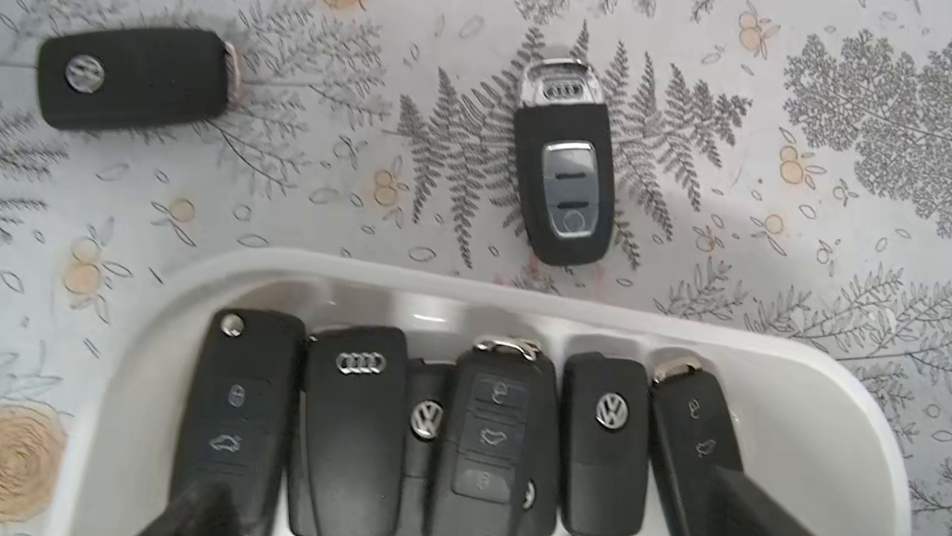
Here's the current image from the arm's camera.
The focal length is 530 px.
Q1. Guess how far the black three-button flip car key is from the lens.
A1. Roughly 0.193 m.

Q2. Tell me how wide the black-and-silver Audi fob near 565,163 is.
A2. Roughly 0.039 m.

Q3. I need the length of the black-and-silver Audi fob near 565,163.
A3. Roughly 0.079 m.

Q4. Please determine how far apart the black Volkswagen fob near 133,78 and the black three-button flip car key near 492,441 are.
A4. Roughly 0.181 m.

